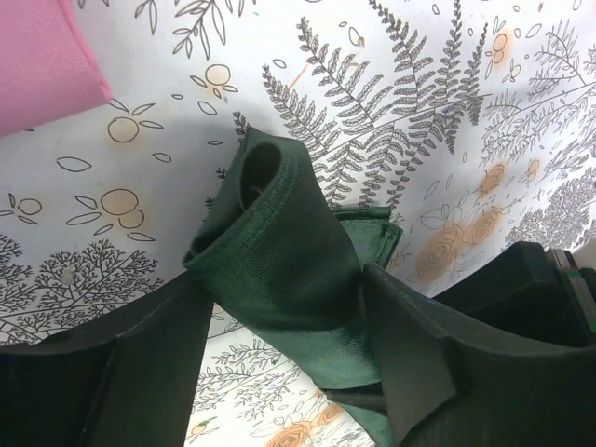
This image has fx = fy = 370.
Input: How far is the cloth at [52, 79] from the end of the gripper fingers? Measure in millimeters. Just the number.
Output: 100
